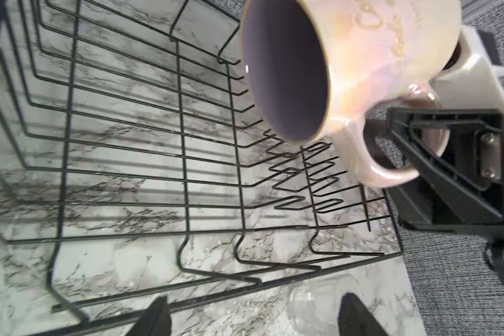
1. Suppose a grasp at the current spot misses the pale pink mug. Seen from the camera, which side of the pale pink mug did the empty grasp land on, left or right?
Left
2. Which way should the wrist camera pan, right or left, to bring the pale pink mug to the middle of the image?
Right
